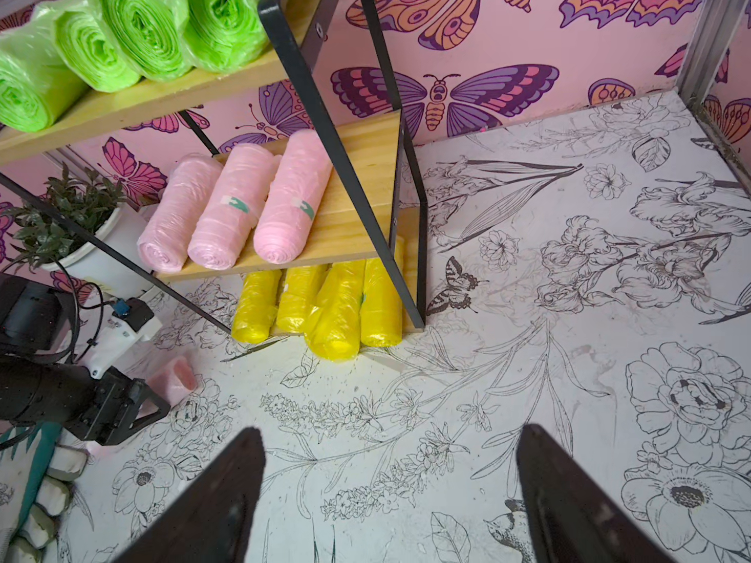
Q: Can you confirm the stray pink roll at (164, 239) lies to the right of the end effector? True or false?
A: False.
Q: how far is the hand from the yellow roll at (256, 305) at the finger tips
Give it in metres.
A: 0.436
Q: Teleop check — nudging the hand 0.5 m forward, would it still be short of the stray pink roll at (164, 239)? True or false?
A: False.
